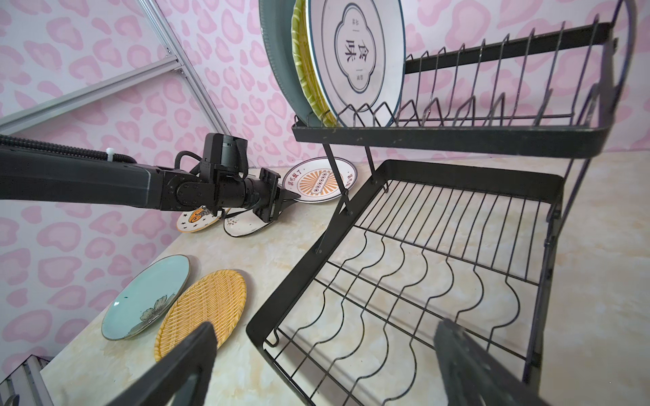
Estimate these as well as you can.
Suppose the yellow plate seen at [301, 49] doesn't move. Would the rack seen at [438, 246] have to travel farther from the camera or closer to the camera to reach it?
closer

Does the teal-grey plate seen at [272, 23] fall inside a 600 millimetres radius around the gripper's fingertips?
Yes.

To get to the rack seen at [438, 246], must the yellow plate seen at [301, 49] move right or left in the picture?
right

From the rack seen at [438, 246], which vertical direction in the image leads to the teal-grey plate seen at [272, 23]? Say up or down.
up

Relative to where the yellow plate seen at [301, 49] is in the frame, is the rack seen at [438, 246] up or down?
down

